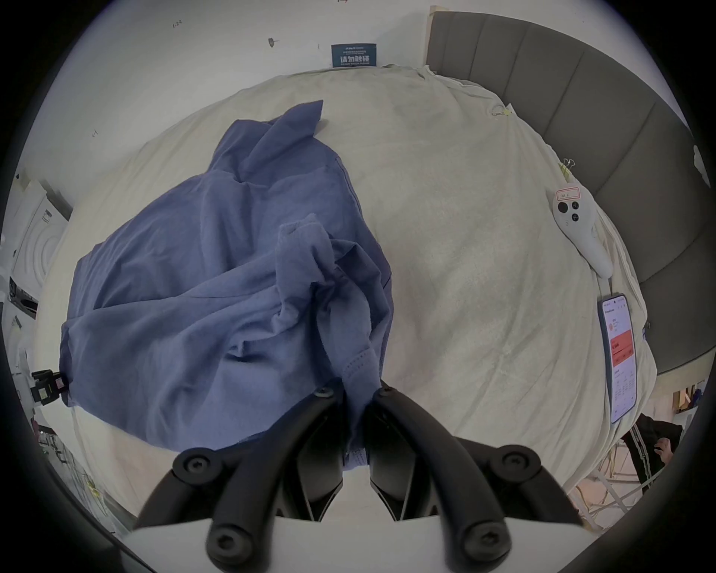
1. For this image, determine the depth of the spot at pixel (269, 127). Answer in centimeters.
Around 20.0 centimeters
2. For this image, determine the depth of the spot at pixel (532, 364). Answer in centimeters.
Around 13.4 centimeters
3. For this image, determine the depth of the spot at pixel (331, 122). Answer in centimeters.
Around 25.5 centimeters
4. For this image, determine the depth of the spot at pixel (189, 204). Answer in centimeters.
Around 19.6 centimeters
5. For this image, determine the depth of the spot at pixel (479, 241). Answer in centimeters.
Around 17.3 centimeters
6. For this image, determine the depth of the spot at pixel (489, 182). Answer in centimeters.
Around 19.8 centimeters
